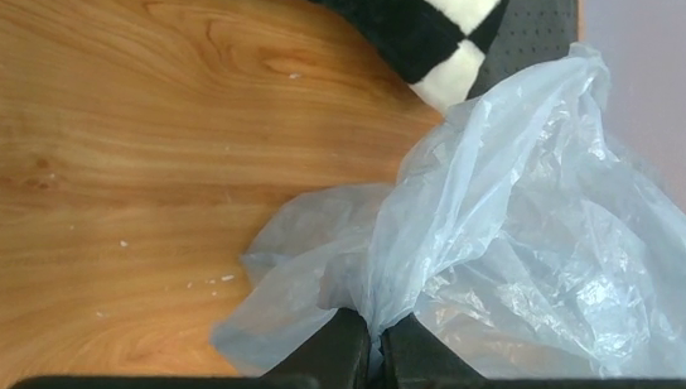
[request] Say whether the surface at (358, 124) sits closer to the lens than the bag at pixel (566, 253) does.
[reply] No
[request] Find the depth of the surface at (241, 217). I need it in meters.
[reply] I'd estimate 0.365 m.
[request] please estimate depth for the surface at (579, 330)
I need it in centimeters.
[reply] Its depth is about 17.9 cm.
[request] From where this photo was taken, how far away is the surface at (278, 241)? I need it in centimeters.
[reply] Around 36.5 cm.
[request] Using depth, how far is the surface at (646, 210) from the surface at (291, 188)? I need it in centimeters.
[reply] Approximately 24.4 cm.
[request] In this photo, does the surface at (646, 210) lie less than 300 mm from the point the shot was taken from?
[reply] Yes
